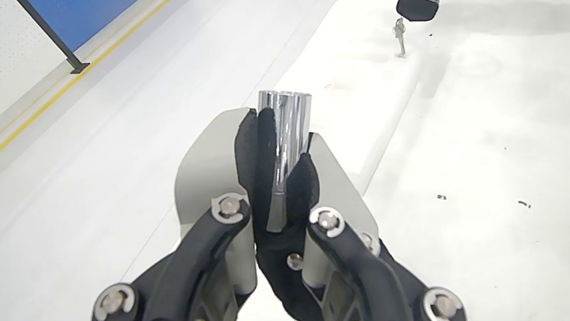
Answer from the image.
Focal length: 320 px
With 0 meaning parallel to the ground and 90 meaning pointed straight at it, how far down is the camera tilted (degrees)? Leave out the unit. 47
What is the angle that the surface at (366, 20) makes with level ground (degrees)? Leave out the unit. 0
